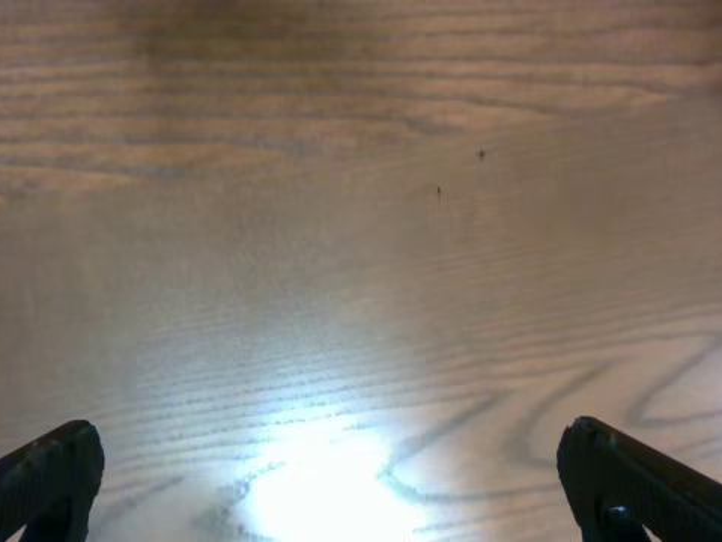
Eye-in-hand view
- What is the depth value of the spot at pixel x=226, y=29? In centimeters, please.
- ~28.1 centimeters
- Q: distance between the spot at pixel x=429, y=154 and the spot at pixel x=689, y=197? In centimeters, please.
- ~20.3 centimeters
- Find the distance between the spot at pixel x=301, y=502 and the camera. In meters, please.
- ~0.312 meters
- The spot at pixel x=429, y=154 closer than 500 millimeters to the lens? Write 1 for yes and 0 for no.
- 1
